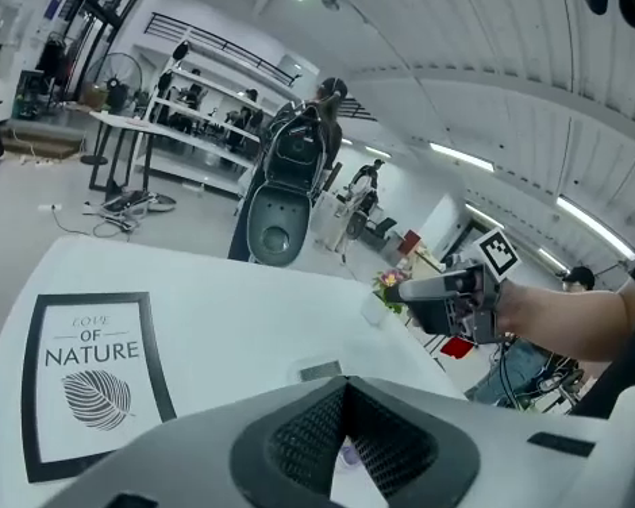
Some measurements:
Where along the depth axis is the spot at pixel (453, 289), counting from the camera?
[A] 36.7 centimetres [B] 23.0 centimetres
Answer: B
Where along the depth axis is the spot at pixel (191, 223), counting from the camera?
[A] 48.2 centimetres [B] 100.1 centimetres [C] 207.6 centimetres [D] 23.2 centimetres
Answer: C
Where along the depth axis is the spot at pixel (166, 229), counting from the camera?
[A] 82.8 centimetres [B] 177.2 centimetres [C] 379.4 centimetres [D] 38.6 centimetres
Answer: B
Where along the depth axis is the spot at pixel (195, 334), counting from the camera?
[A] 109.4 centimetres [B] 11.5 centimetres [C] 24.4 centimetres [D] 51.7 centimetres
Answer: C
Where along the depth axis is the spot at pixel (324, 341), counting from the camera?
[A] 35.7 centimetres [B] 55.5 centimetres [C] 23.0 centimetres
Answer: A
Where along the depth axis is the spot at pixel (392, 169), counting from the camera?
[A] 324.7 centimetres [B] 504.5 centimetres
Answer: B
